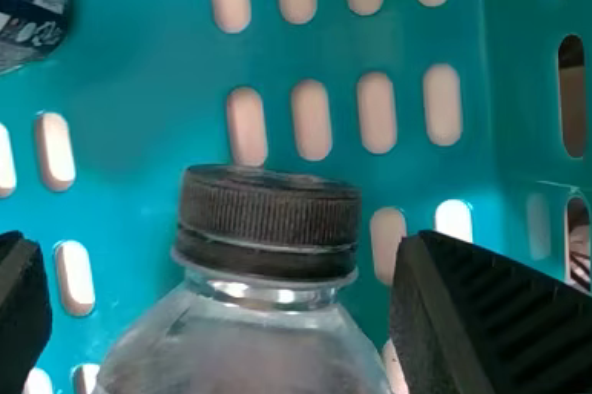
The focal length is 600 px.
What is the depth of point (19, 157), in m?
0.17
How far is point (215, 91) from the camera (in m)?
0.17
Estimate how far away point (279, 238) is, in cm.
11.5
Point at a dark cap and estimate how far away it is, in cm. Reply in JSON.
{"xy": [255, 221], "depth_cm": 11.5}
